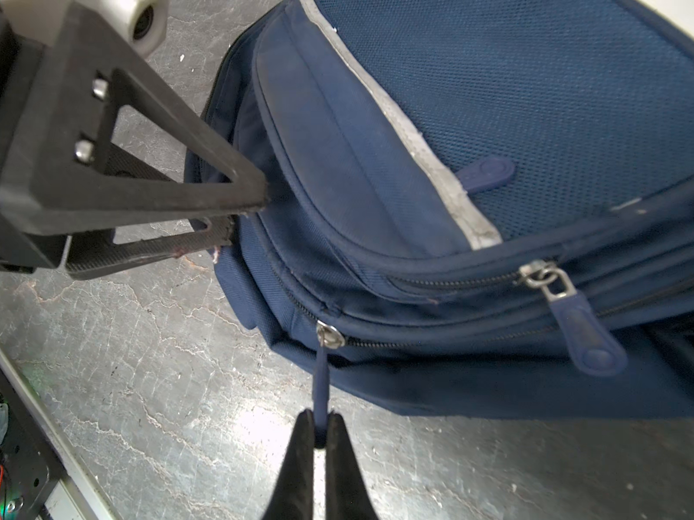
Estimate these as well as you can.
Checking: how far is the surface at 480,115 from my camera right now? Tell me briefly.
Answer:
Estimated at 4.8 inches.
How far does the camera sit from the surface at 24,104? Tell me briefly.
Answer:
3.0 inches from the camera.
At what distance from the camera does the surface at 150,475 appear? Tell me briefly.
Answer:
Depth: 8.5 inches.
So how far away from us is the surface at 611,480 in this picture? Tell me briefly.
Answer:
Estimated at 6.6 inches.
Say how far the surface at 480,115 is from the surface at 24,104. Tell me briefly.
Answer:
Straight line: 6.0 inches.
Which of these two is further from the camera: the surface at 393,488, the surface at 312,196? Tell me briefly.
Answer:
The surface at 393,488 is more distant.
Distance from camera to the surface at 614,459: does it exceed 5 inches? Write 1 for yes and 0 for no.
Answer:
1
